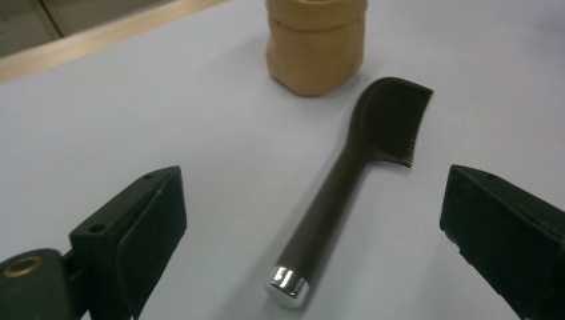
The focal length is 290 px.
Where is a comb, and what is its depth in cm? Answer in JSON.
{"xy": [347, 180], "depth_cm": 17.6}
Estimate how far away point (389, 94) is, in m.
0.244
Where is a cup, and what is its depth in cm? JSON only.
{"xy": [315, 46], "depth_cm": 20.9}
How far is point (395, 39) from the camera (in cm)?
31.6
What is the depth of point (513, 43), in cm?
31.7
